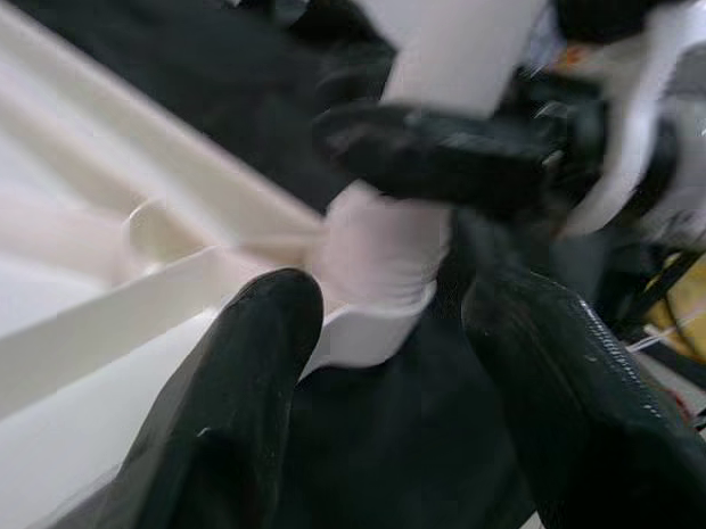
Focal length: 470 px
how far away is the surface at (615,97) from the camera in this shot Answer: Close to 14.3 cm.
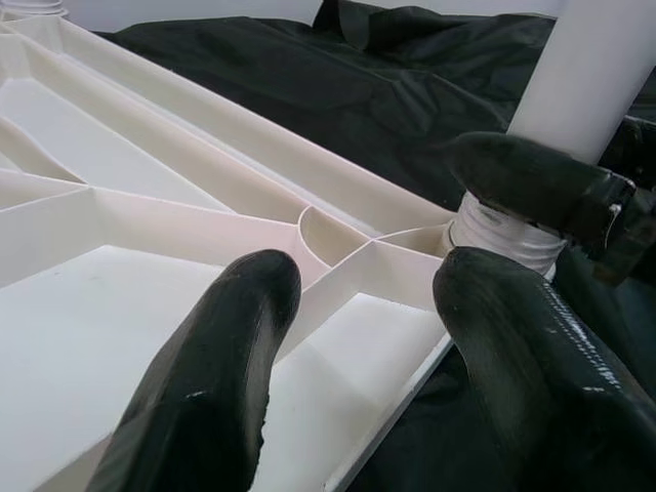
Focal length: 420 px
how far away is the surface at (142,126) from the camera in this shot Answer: Close to 28.1 cm.
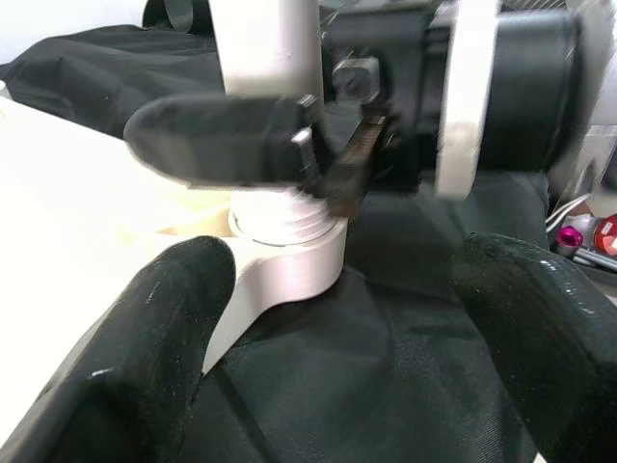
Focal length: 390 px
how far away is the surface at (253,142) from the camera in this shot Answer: Close to 11.0 cm.
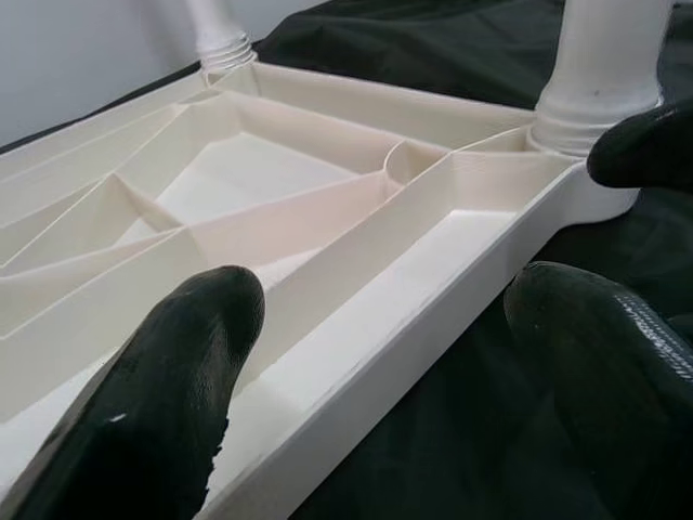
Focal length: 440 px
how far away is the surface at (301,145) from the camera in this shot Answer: Close to 30.4 cm.
